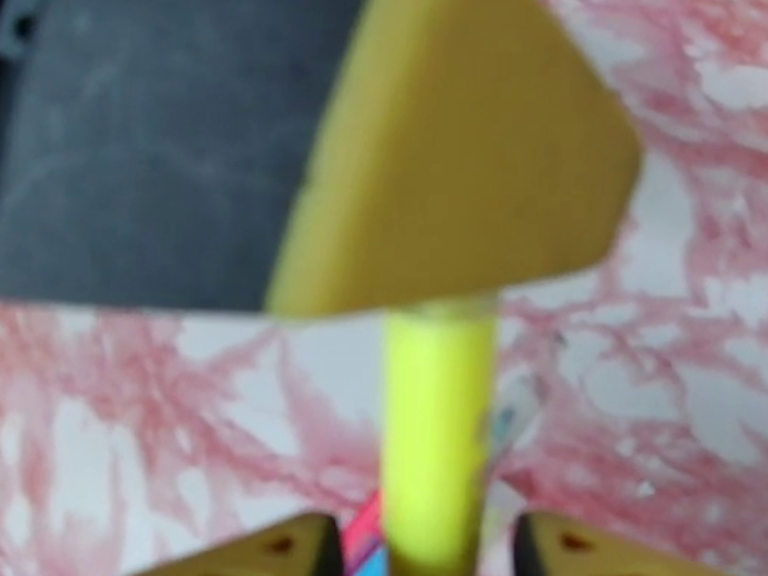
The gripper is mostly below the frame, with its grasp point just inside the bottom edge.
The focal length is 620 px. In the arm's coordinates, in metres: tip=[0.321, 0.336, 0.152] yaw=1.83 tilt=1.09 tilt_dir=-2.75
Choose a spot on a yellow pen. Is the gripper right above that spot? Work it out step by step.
Yellow pen: pixel (436, 437)
Going straight down, the gripper lands at: (447, 549)
Error right in the picture ≈ 0.005 m
Error up in the picture ≈ 0.012 m
Picture right, in the arm's axes = (cos(yaw), sin(yaw)) = (cos(1.83), sin(1.83)) = (-0.256, 0.967)
Picture up, in the arm's axes = (-sin(yaw), cos(yaw)) = (-0.967, -0.256)
Move = error right × picture right + error up × picture up = 0.005 × (-0.256, 0.967) + 0.012 × (-0.967, -0.256) = (-0.013, 0.002) m
Target = tip + move = (0.321, 0.336) + (-0.013, 0.002) = (0.308, 0.338) m
Distance to move = √((-0.013)² + 0.002²) = 0.013 m
Lined up (within 0.02 m)? 0.013 < 0.02, so yes
